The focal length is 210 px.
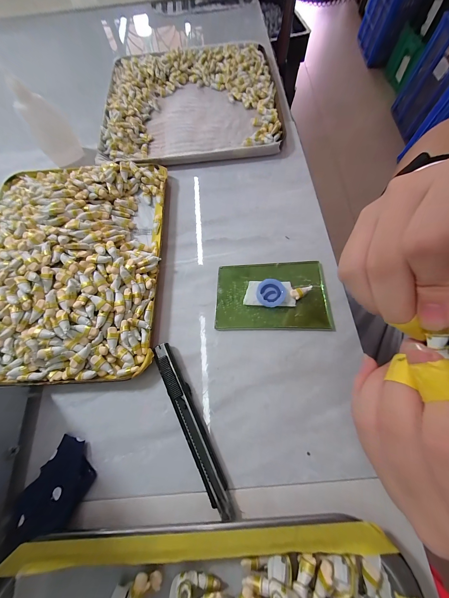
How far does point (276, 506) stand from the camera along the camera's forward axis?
0.496ft

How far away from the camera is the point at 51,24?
1.464 ft

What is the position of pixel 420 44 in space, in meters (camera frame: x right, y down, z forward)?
(1.094, -1.422, 1.166)

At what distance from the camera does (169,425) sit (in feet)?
0.561

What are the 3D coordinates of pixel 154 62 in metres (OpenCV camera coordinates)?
(-0.103, -0.350, 0.308)

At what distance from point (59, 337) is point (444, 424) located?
246 mm

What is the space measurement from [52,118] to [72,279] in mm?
213

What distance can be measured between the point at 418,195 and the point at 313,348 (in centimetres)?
13.1

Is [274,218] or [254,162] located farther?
[254,162]

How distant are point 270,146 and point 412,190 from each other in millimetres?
207

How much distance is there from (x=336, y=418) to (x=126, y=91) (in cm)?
47.4

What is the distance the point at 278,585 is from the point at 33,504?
0.564 feet

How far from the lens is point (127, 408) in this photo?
0.177m

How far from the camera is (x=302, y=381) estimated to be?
18.0cm

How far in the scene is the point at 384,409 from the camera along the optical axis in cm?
10.5

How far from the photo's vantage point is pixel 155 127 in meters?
0.289

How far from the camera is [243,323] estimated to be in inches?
7.63

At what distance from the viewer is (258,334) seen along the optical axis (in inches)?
7.63

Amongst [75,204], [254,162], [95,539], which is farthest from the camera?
[254,162]

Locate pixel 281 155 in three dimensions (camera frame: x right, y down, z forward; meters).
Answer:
(0.073, -0.183, 0.265)

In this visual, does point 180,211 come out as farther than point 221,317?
Yes

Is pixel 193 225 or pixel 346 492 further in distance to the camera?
pixel 193 225

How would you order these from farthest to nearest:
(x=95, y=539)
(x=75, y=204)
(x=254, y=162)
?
(x=254, y=162) > (x=75, y=204) > (x=95, y=539)
